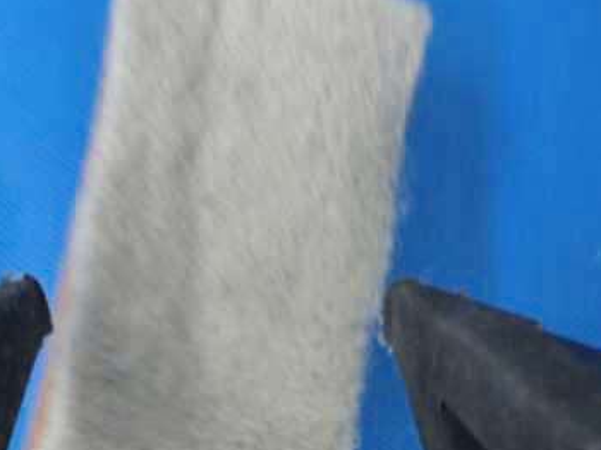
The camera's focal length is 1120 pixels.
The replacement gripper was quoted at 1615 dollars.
Point 313,188 closer than point 481,138? yes
i need the depth for the point at 224,275 around 19.2 cm
Tell me the distance between point 313,188 and point 582,354. around 9.0 cm
what's the real distance the point at 224,275 to point 313,186 around 2.2 cm
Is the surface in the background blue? Yes, the background surface is blue.
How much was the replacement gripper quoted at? 1615 dollars
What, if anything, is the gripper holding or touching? The right finger seems to be touching or very near the edge of the fuzzy pale grey material, but a firm grip isn't clear.
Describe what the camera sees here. A pale grey, fuzzy piece of material, which looks like folded cloth, lies over a bright blue surface. Dark gripper fingers come in from the left and right edges, and the picture is rather blurry.
